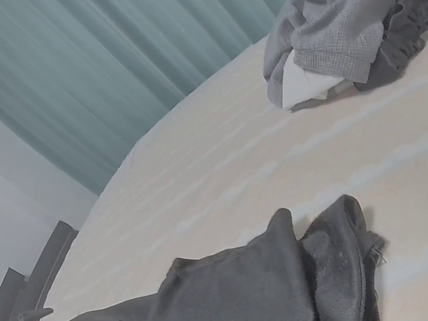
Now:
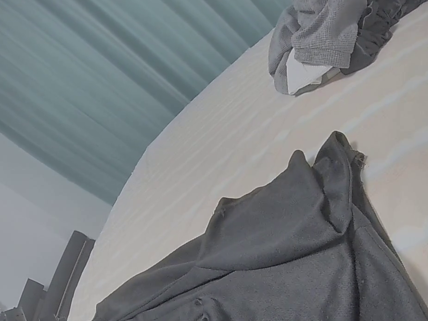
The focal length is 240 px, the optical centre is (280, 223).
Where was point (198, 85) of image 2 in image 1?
[196, 81]
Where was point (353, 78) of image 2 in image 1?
[371, 97]
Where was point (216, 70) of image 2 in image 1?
[215, 67]
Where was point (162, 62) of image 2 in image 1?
[160, 53]
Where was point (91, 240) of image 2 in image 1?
[75, 233]
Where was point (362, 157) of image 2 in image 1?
[381, 245]
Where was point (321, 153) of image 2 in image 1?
[318, 224]
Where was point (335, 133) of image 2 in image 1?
[343, 199]
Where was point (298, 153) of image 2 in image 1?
[284, 213]
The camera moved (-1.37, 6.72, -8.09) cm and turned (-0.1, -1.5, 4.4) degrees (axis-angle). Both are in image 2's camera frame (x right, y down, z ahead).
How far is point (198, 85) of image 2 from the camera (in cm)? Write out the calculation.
In image 1: (196, 81)
Lens distortion: too large to triangulate
Depth by eye ≈ 147.0 cm
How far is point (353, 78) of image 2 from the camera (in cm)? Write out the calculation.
In image 1: (371, 97)
Lens distortion: too large to triangulate
Depth by eye ≈ 29.3 cm
